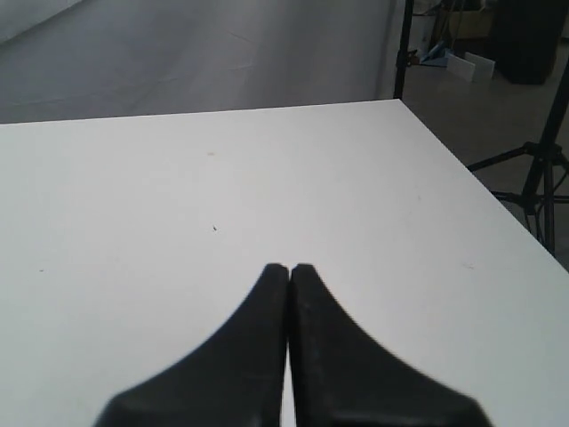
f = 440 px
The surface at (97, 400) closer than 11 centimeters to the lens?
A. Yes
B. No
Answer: B. No
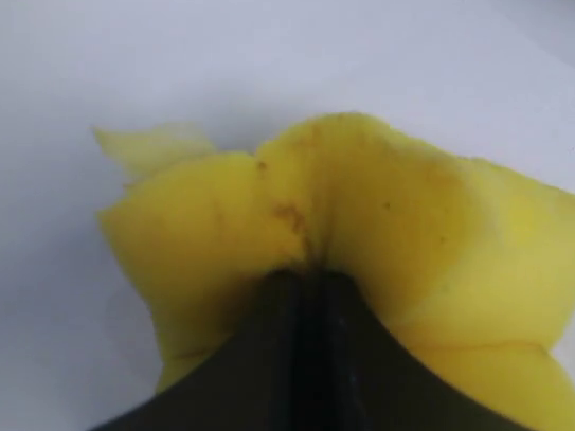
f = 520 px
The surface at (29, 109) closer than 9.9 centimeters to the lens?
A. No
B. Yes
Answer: A. No
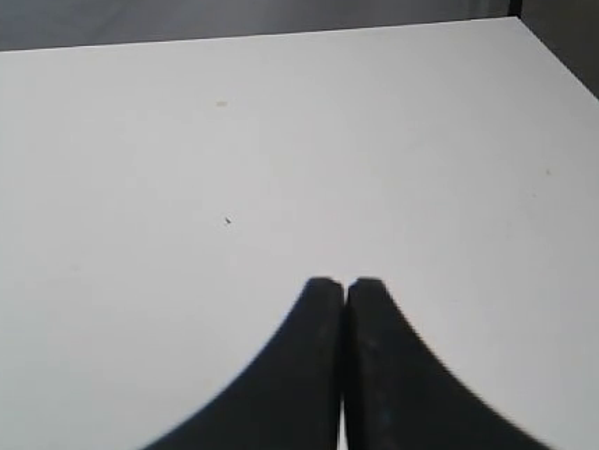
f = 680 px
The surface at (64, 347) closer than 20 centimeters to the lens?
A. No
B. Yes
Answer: A. No
